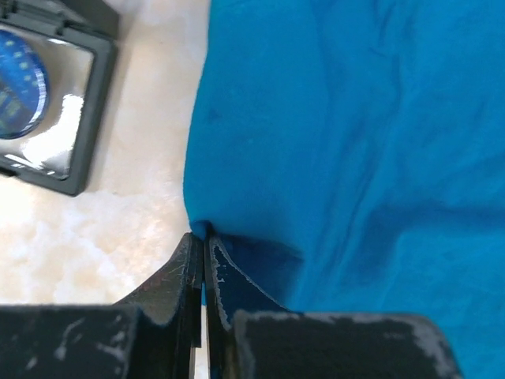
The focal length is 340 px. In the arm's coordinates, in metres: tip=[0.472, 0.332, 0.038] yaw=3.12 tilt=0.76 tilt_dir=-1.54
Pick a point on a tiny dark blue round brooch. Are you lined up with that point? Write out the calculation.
Tiny dark blue round brooch: at (1, 76)
Going straight down, the gripper lands at: (204, 232)
Error right in the image ~ -0.082 m
Error up in the image ~ 0.067 m
Image right, in the arm's axes = (cos(yaw), sin(yaw)) = (cos(3.12), sin(3.12)) = (-1.000, 0.022)
Image up, in the arm's axes = (-sin(yaw), cos(yaw)) = (-0.022, -1.000)
Move = error right * image right + error up * image up = -0.082 * (-1.000, 0.022) + 0.067 * (-0.022, -1.000) = (0.081, -0.069) m
Target = tip + move = (0.472, 0.332) + (0.081, -0.069) = (0.553, 0.263) m
Length of the move = sqrt(0.081**2 + (-0.069)**2) = 0.106 m
Lined up (within 0.02 m)? 0.106 >= 0.02, so no
